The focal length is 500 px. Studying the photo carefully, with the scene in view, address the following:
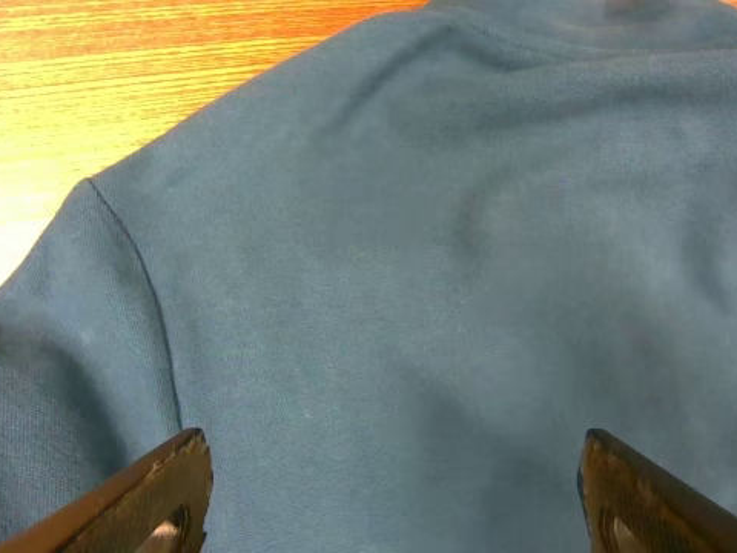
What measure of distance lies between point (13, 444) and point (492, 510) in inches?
7.84

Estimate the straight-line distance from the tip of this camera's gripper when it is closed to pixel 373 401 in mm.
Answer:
126

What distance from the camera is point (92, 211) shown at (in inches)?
8.75

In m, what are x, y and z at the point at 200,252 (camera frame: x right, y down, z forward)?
(-0.073, -0.010, 0.223)

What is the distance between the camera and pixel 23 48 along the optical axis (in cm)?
23.1

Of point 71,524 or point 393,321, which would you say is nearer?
point 71,524

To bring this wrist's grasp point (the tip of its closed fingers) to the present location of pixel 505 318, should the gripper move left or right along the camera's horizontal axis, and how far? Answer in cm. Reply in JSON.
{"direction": "right", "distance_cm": 5.9}

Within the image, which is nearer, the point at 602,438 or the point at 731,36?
the point at 602,438

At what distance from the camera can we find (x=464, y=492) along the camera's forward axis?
0.710 ft

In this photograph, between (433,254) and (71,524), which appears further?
(433,254)

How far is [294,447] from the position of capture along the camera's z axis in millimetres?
214

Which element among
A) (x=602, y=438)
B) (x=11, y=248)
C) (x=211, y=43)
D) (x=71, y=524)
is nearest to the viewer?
(x=71, y=524)

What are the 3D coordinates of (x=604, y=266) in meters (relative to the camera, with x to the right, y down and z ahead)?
(0.116, -0.005, 0.238)

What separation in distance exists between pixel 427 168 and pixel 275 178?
7.2cm

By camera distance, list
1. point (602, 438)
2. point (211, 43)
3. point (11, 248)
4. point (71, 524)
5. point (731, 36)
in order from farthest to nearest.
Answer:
point (731, 36) → point (211, 43) → point (11, 248) → point (602, 438) → point (71, 524)

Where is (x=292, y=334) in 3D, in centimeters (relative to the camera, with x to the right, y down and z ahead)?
(-3.3, 2.5, 22.1)

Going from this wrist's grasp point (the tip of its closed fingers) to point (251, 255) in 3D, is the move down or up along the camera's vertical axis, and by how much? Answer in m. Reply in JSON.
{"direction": "up", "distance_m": 0.043}

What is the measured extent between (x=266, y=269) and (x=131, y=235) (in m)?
0.06

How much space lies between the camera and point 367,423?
21.8cm

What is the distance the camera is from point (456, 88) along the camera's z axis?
24.6cm

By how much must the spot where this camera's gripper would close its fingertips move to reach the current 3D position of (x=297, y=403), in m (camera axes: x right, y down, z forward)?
(-0.036, 0.021, 0.122)

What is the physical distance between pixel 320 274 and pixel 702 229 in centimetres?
19.7

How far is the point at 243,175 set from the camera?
23.0cm

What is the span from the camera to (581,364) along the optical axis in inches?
9.04

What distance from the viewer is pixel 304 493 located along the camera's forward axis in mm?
211

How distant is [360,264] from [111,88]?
0.14m
